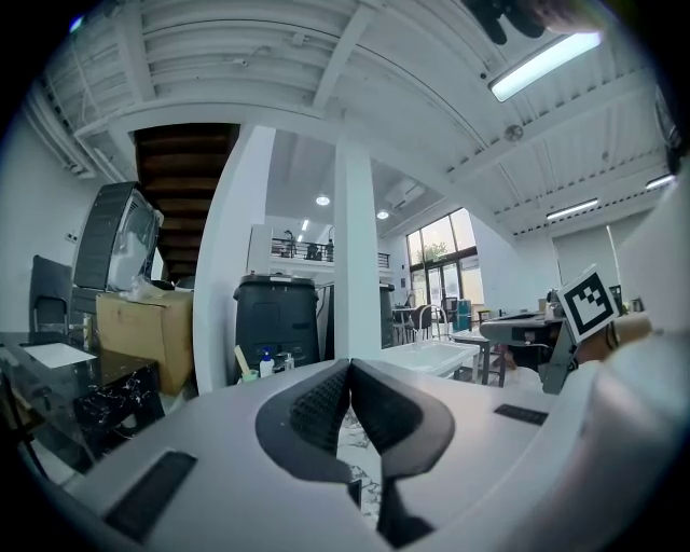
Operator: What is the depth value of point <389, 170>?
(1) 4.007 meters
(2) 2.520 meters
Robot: (1)
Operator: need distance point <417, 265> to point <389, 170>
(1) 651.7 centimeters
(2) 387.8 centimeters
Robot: (2)
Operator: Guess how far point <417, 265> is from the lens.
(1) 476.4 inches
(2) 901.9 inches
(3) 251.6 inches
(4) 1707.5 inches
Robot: (3)
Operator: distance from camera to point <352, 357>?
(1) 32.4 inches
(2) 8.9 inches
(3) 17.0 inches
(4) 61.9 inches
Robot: (1)
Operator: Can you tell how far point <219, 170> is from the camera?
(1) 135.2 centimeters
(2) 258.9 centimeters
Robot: (1)
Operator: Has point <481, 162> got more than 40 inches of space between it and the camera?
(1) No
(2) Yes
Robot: (2)
